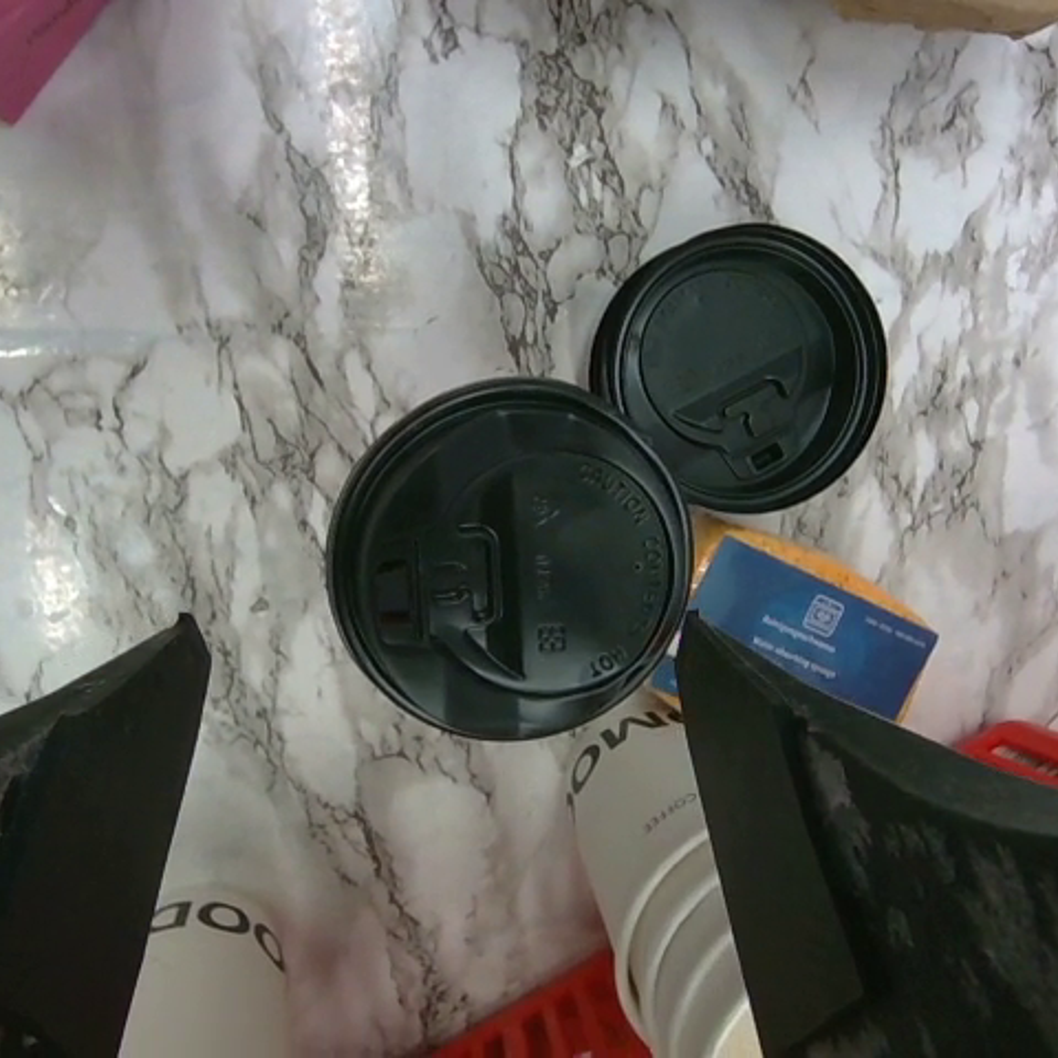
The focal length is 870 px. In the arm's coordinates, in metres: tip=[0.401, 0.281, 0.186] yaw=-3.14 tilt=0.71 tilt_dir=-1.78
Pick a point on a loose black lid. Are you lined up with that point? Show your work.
Loose black lid: pixel (739, 362)
Spot straight below the gripper: (405, 581)
Offset right in the image ≈ 0.123 m
Offset up in the image ≈ 0.050 m
Image right, in the arm's axes = (cos(yaw), sin(yaw)) = (cos(-3.14), sin(-3.14)) = (-1.000, -0.002)
Image up, in the arm's axes = (-sin(yaw), cos(yaw)) = (0.002, -1.000)
Move = offset right × image right + offset up × image up = 0.123 × (-1.000, -0.002) + 0.050 × (0.002, -1.000) = (-0.123, -0.050) m
Target = tip + move = (0.401, 0.281) + (-0.123, -0.050) = (0.278, 0.231) m
Length of the move = √((-0.123)² + (-0.050)²) = 0.133 m
Lined up (within 0.02 m)? 0.133 ≥ 0.02, so no
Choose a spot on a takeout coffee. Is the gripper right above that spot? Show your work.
Takeout coffee: pixel (512, 558)
Spot straight below the gripper: (405, 581)
Offset right in the image ≈ 0.025 m
Offset up in the image ≈ 0.003 m
Image right, in the arm's axes = (cos(yaw), sin(yaw)) = (cos(-3.14), sin(-3.14)) = (-1.000, -0.002)
Image up, in the arm's axes = (-sin(yaw), cos(yaw)) = (0.002, -1.000)
Move = offset right × image right + offset up × image up = 0.025 × (-1.000, -0.002) + 0.003 × (0.002, -1.000) = (-0.025, -0.003) m
Target = tip + move = (0.401, 0.281) + (-0.025, -0.003) = (0.376, 0.278) m
Length of the move = √((-0.025)² + (-0.003)²) = 0.025 m
Lined up (within 0.02 m)? 0.025 ≥ 0.02, so no
